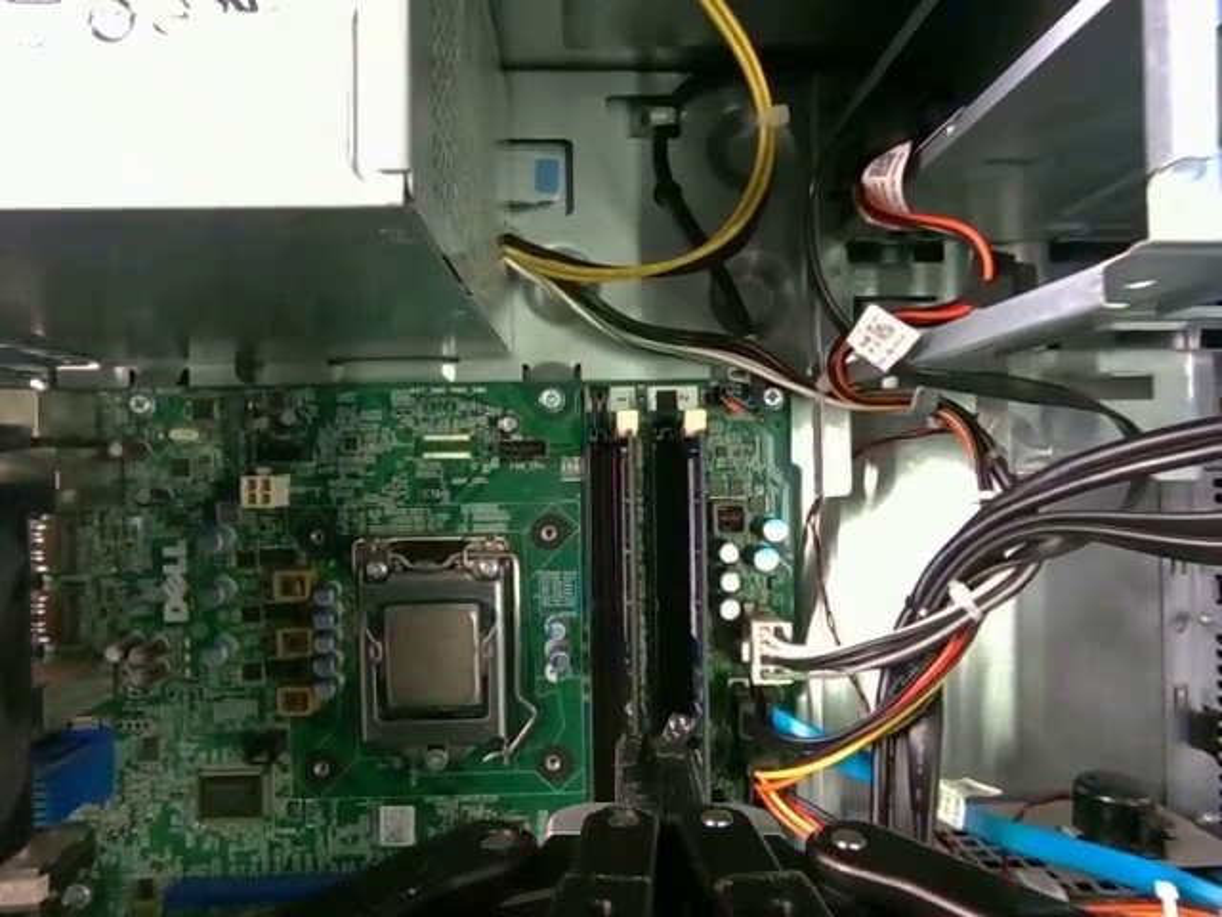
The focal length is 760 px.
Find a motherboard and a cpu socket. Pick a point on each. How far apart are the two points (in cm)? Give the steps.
Motherboard: at (379, 616), depth ≈ 23.9 cm
Cpu socket: at (440, 597), depth ≈ 24.0 cm
Offset across the image ≈ 2.0 cm
Depth offset = 24.0 − 23.9 = 0.1 cm
Total distance = √(offset across the image² + depth offset²) = √(2.0² + 0.1²) = 2.0 cm
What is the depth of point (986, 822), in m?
0.215
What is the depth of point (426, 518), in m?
0.246
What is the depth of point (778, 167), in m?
0.260
